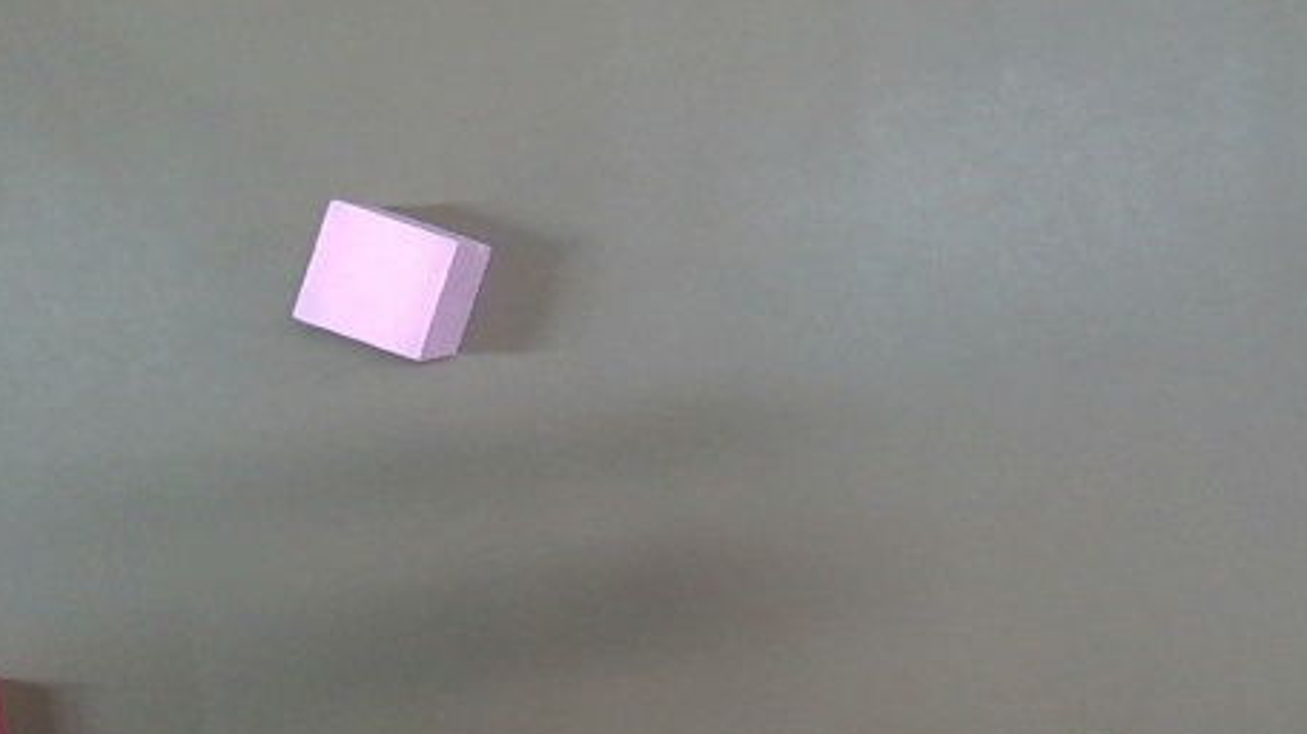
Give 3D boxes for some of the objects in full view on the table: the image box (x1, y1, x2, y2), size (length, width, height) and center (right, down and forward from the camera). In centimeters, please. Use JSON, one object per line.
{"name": "pink cube", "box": [292, 201, 490, 361], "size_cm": [7.0, 6.2, 6.1], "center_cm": [-11.9, -4.2, 56.7]}

